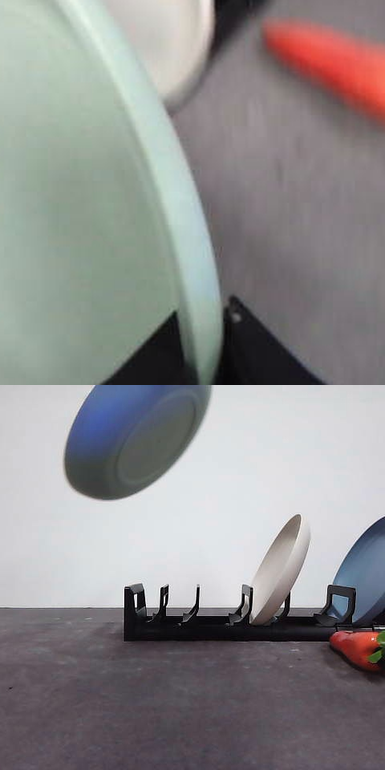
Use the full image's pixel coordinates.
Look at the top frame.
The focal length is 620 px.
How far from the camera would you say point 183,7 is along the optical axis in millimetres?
400

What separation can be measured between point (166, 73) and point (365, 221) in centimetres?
17.1

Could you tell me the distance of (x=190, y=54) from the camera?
0.41 metres

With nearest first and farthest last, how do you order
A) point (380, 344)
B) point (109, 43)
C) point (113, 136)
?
point (109, 43) → point (113, 136) → point (380, 344)

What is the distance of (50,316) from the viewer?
0.580ft

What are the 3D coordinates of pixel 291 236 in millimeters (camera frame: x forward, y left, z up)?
(421, -67, -30)

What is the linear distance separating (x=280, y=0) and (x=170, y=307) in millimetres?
416

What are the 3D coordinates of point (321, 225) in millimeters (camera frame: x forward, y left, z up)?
(419, -87, -22)

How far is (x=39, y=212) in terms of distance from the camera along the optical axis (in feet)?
0.55

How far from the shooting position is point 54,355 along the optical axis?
178 mm

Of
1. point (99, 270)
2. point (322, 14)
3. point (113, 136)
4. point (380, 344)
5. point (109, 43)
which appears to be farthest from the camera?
point (322, 14)

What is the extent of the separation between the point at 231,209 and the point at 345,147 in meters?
0.09

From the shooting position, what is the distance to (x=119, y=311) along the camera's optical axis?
152 millimetres

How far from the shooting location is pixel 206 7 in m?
0.37

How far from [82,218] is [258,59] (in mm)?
355

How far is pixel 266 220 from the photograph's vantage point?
1.409 feet

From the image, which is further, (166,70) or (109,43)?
(166,70)

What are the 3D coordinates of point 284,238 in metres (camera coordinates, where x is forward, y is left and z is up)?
(0.421, -0.063, -0.032)

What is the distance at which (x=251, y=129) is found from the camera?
0.46 m

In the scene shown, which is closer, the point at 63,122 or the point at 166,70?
the point at 63,122

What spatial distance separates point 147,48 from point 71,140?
31.0 cm

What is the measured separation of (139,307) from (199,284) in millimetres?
47

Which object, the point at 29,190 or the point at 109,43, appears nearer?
the point at 109,43
